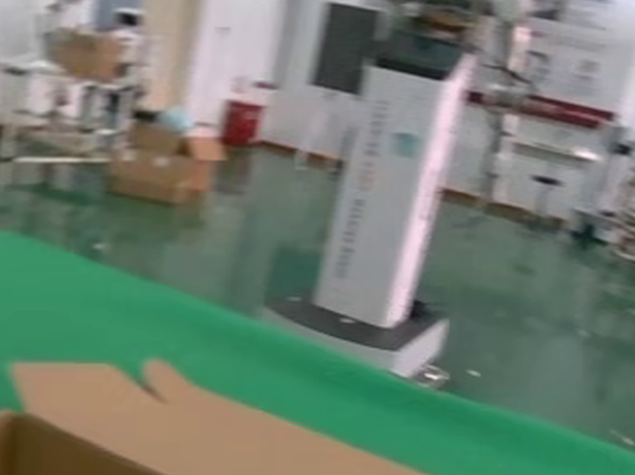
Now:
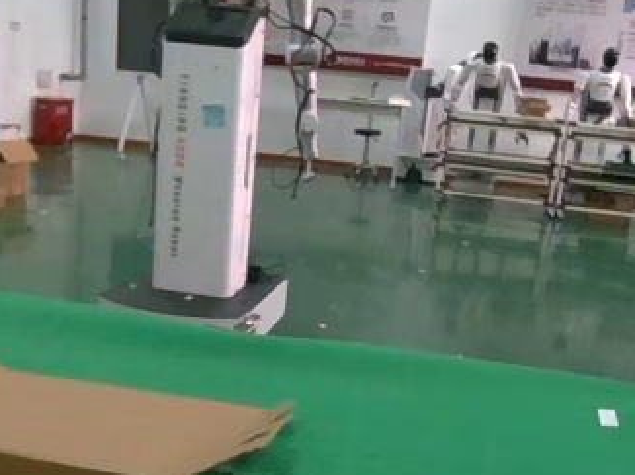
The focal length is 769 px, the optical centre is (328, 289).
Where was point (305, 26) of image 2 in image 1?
[510, 67]
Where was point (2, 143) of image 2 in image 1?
[195, 139]
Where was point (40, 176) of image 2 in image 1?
[221, 175]
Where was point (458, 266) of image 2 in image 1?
[620, 334]
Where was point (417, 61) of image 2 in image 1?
[609, 115]
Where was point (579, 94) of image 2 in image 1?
out of view
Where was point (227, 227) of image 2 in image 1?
[396, 258]
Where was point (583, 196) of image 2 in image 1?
out of view
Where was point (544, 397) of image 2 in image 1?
out of view
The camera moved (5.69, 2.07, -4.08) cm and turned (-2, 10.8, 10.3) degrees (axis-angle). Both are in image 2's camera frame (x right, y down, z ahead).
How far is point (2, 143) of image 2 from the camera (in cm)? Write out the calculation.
Same point in image 1: (195, 139)
Lens distortion: small
Without the rotation = (195, 139) rotated by (2, -10.8, -10.3) degrees = (8, 143)
Disparity in x = 8 - 2 = 6 px, too small to triangulate
Estimated depth: about 505.8 cm
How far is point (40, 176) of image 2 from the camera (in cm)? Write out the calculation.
Same point in image 1: (221, 175)
Lens distortion: small
Without the rotation = (221, 175) rotated by (2, -10.8, -10.3) degrees = (44, 177)
Disparity in x = 44 - 40 = 4 px, too small to triangulate
Estimated depth: about 595.7 cm
